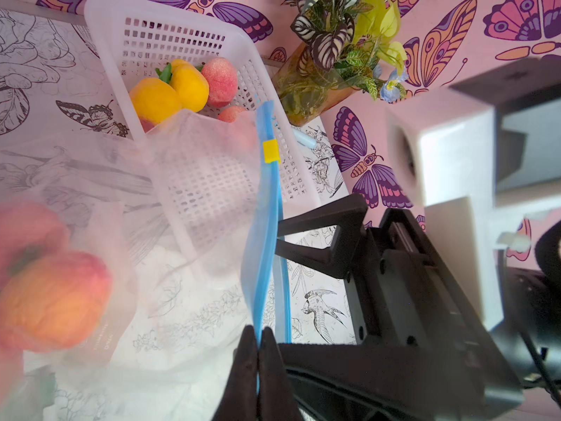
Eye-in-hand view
Compared to pixel [175, 256], how much farther from the lens is pixel [259, 22] in centimeters? Round it. Number only.
=> 19
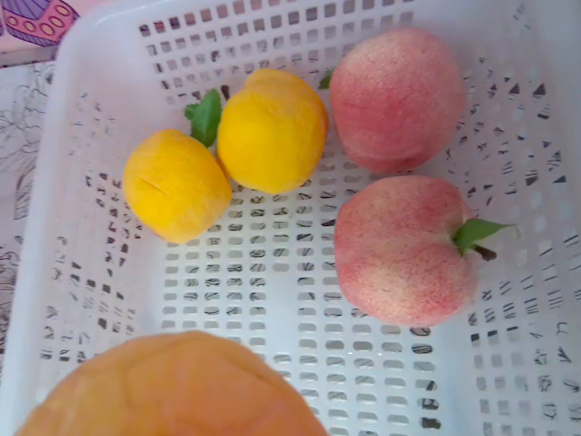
Compared to pixel [279, 383], how much farther from the lens is pixel [532, 297] in centimeters? Round it. Number only.
=> 16
